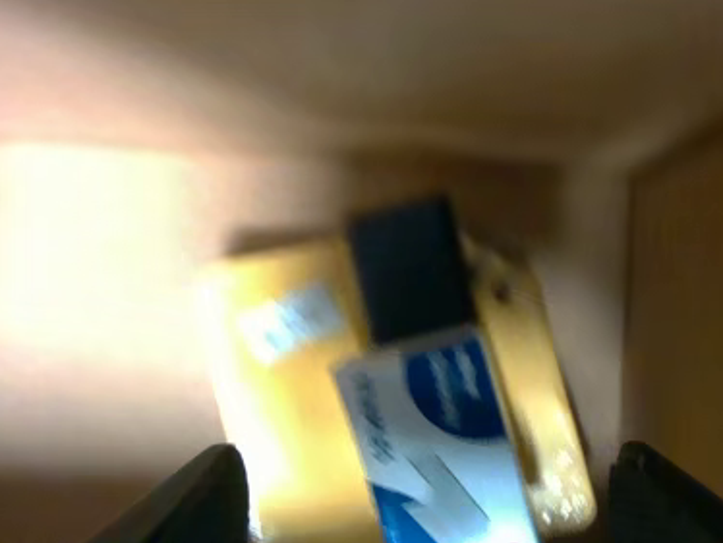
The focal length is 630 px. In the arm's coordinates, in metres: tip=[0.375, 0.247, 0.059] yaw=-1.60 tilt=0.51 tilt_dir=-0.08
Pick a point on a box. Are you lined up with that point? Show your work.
Box: at (422, 400)
Going straight down, the gripper lands at: (419, 460)
Error right in the picture ~ 0.000 m
Error up in the picture ~ 0.011 m
Picture right, in the arm's axes = (cos(yaw), sin(yaw)) = (cos(-1.60), sin(-1.60)) = (-0.029, -1.000)
Picture up, in the arm's axes = (-sin(yaw), cos(yaw)) = (1.000, -0.029)
Move = error right * picture right + error up * picture up = 0.000 * (-0.029, -1.000) + 0.011 * (1.000, -0.029) = (0.011, 0.000) m
Goal = tip + move = (0.375, 0.247) + (0.011, 0.000) = (0.386, 0.247) m
Distance to move = sqrt(0.011**2 + 0.000**2) = 0.011 m
Lined up (within 0.02 m)? 0.011 < 0.02, so yes
